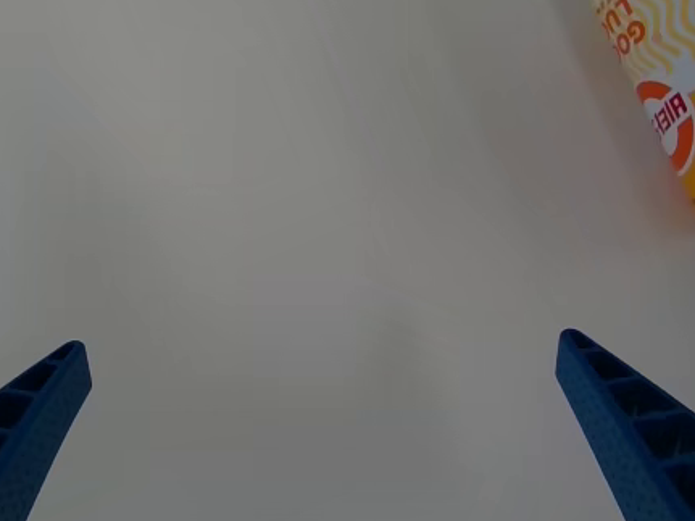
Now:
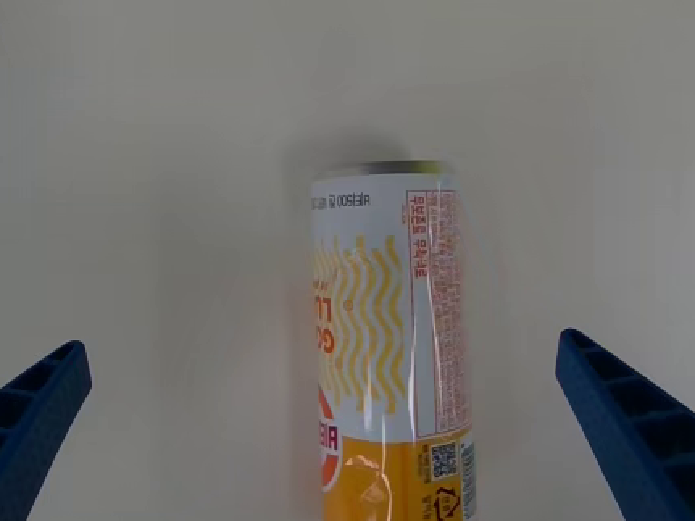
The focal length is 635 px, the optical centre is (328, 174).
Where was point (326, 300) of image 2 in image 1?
[620, 1]
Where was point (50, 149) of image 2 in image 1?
out of view
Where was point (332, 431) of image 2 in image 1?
[675, 99]
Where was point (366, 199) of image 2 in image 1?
out of view
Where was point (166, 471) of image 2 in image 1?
[527, 216]
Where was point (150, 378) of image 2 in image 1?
[483, 142]
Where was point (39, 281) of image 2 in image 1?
[364, 90]
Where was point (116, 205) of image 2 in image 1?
[403, 18]
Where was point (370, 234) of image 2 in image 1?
out of view
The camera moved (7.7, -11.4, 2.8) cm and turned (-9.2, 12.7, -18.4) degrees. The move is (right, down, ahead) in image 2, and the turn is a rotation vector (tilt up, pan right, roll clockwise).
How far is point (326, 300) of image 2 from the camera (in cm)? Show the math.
In image 1: (620, 1)
Lens distortion: small
Without the rotation = (620, 1) rotated by (9.2, -12.7, 18.4) degrees = (526, -16)
Disparity in y = -16 - 300 = -316 px
Pixels from centre = -16 - 174 = -190 px
Depth = (focal length * move down - pixels from centre * move ahead) / disparity = (635 * (-11.4) - (-190) * 2.8) / (-316) = (-7239 - (-532)) / (-316) = -6707 / (-316) = 21.2 cm
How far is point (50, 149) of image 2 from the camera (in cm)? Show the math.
In image 1: out of view, so can't triangulate
Depth by eye: about 22.6 cm
